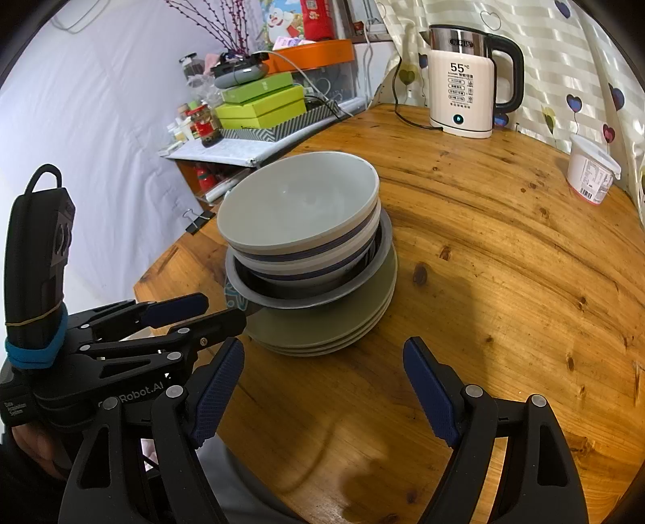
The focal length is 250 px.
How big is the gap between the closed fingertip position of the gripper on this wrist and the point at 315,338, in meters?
0.033

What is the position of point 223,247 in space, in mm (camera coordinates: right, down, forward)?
(-126, -34, 299)

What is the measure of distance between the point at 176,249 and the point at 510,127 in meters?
0.756

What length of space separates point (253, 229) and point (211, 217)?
0.237m

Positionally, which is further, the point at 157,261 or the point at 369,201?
the point at 157,261

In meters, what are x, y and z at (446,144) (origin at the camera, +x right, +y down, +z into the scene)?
(0.223, -0.230, 0.359)

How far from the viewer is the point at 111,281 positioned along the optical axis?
0.858 m

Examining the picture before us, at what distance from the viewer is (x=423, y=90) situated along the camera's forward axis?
50.0 centimetres

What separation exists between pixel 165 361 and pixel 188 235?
12.02 inches

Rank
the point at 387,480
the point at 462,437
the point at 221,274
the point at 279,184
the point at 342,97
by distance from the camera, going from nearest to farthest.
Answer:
1. the point at 462,437
2. the point at 387,480
3. the point at 279,184
4. the point at 221,274
5. the point at 342,97

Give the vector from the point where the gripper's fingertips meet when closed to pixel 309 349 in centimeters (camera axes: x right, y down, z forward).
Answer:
(-1.0, 1.6, 3.6)

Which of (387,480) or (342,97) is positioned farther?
(342,97)

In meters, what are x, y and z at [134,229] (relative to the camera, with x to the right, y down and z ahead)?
(-0.851, -0.201, 0.874)

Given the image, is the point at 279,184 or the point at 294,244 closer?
the point at 294,244

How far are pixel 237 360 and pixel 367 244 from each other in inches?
3.98

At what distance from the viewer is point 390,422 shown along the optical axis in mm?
145

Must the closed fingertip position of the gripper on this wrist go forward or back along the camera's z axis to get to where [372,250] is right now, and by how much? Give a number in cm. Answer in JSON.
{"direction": "forward", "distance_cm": 3.8}

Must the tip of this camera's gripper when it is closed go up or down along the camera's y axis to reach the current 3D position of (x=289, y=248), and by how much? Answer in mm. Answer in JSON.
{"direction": "up", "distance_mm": 49}

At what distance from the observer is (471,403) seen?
0.063m

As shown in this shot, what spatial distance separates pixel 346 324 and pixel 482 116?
0.479 m

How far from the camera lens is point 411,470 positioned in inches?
4.65

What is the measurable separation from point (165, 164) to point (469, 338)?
119.8cm

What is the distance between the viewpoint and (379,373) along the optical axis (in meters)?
0.169

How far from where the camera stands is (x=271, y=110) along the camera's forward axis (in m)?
0.483

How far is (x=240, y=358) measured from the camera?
0.107 m

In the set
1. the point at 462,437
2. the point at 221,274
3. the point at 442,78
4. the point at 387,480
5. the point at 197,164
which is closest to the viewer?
the point at 462,437

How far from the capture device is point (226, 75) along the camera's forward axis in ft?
1.427
